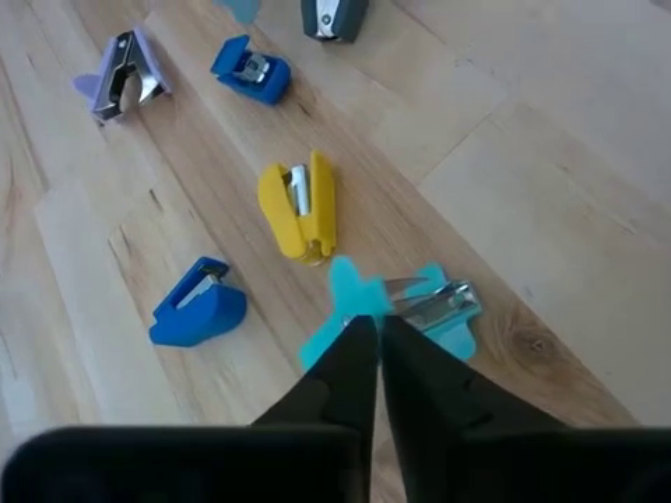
Prompt: Should a gripper that must stay clear of the silver stapler remover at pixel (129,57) avoid moving left from the yellow stapler, as seen by the camera?
Response: yes

Prompt: If the arm slides the silver stapler remover to the left in the image, does that move it away from or toward the yellow stapler?
Response: away from

